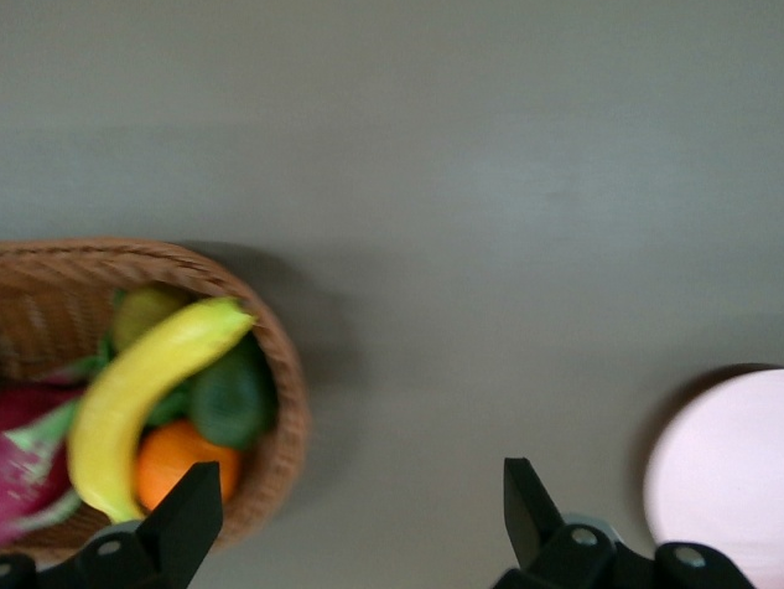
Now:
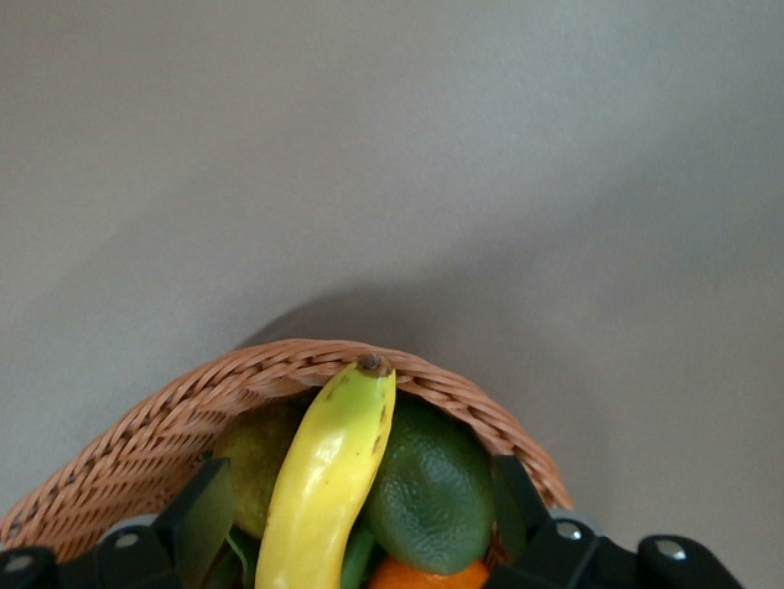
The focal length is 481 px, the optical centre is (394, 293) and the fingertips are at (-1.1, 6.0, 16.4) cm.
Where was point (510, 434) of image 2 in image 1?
[293, 391]
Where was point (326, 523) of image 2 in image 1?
[163, 367]
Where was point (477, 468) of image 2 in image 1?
[266, 398]
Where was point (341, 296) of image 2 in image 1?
[263, 255]
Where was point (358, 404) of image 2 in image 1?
[221, 319]
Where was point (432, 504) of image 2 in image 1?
[230, 399]
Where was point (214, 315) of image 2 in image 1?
[178, 213]
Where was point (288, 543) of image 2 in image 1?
[135, 364]
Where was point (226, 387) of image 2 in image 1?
[160, 262]
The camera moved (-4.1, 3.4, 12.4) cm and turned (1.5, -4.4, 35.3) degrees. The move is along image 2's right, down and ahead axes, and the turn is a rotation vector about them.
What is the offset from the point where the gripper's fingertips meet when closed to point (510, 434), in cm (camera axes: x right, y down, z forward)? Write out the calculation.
Same point in image 1: (293, 391)
Lens distortion: small
Without the rotation = (293, 391) rotated by (-1.5, 4.4, -35.3) degrees = (407, 432)
Parallax in x = 407 − 510 = -103 px
Pixels from centre = 407 − 394 = 13 px
Depth = (focal length × move right − pixels from centre × move ahead) / parallax = (481 × (-4.1) − 13 × 12.4) / (-103) = (-1972.1 − 161.2) / (-103) = -2133.3 / (-103) = 20.7 cm
Right of the camera = (x − centre x) × depth / focal length = (510 − 394) × 20.7 / 481 = 5.0 cm
Down from the camera = (y − centre y) × depth / focal length = (434 − 293) × 20.7 / 481 = 6.1 cm
From the fingertips = (right, down, depth) − fingertips = (5.0, 6.1, 20.7) − (-1.1, 6.0, 16.4) = (6.1, 0.1, 4.3) cm
Is that point where the fingertips would close? no
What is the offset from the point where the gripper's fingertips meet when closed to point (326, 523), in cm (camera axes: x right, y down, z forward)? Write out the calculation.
Same point in image 1: (163, 367)
Lens distortion: small
Without the rotation = (163, 367) rotated by (-1.5, 4.4, -35.3) degrees = (289, 484)
Parallax in y = 484 − 523 = -39 px
Pixels from centre = 484 − 293 = 191 px
Depth = (focal length × move down − pixels from centre × move ahead) / parallax = (481 × 3.4 − 191 × 12.4) / (-39) = (1635.4 − 2368.4) / (-39) = -733 / (-39) = 18.8 cm
Right of the camera = (x − centre x) × depth / focal length = (326 − 394) × 18.8 / 481 = -2.7 cm
Down from the camera = (y − centre y) × depth / focal length = (523 − 293) × 18.8 / 481 = 9.0 cm
From the fingertips = (right, down, depth) − fingertips = (-2.7, 9.0, 18.8) − (-1.1, 6.0, 16.4) = (-1.6, 3.0, 2.4) cm
Is that point where the fingertips would close? no
